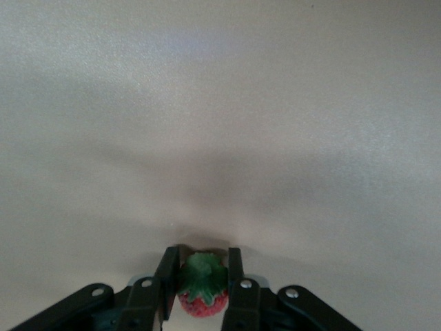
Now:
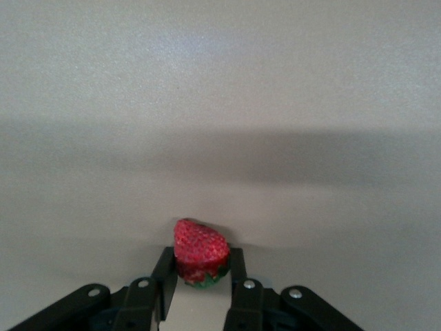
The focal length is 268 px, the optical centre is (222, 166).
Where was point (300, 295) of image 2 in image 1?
on the gripper
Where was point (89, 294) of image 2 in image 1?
on the gripper
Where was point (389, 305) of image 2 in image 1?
out of view
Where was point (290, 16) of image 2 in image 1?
out of view
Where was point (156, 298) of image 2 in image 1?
on the gripper
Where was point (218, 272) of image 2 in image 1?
moved
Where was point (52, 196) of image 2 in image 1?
out of view
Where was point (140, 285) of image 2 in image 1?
on the gripper
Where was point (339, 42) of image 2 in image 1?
out of view
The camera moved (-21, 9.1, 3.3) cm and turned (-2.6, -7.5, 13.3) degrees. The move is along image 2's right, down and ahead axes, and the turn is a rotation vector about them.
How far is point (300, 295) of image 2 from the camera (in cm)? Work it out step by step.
Match in image 1: it moves with the camera, so can't triangulate
Estimated depth ≈ 10.6 cm
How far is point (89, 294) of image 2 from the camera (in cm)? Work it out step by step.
Match in image 1: it moves with the camera, so can't triangulate
Estimated depth ≈ 10.7 cm
